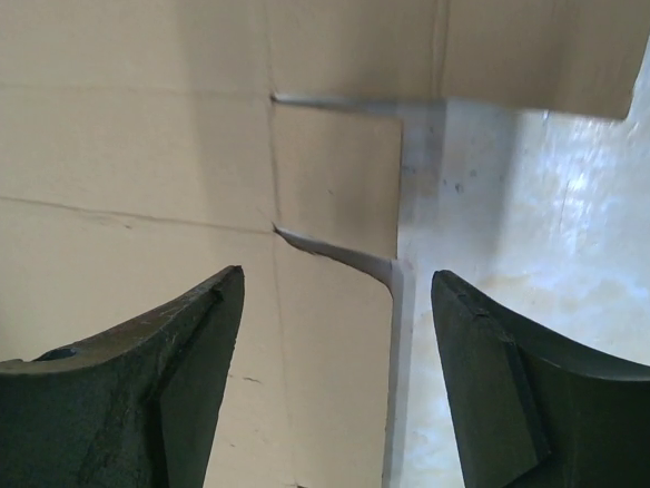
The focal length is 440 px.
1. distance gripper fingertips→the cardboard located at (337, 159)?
around 5.4 centimetres
